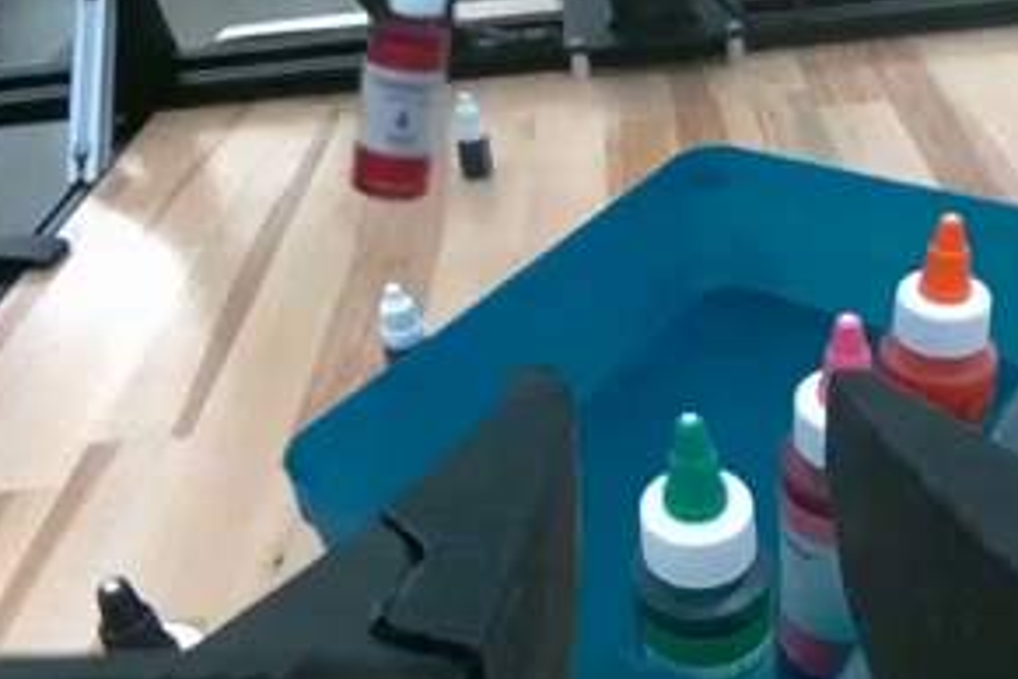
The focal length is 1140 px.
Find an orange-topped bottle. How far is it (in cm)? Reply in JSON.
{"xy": [935, 348], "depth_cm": 32.8}
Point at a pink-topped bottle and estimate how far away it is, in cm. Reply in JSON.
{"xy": [813, 596], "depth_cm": 31.6}
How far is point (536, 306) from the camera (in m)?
0.444
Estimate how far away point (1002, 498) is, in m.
0.076
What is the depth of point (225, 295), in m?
0.574
